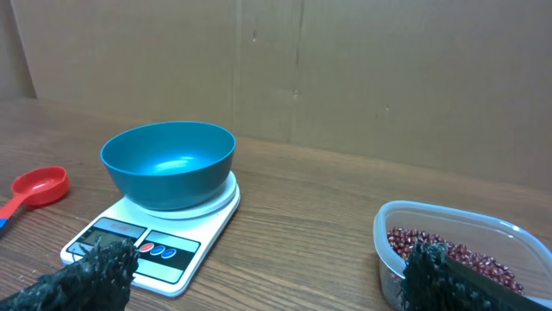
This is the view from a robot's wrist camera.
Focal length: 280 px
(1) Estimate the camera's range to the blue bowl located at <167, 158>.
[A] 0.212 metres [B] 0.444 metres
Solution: B
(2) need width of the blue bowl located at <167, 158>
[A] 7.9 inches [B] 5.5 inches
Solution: B
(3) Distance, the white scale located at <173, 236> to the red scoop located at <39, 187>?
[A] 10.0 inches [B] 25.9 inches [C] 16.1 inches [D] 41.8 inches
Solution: A
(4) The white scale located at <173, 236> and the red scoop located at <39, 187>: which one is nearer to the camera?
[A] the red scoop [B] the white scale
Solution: B
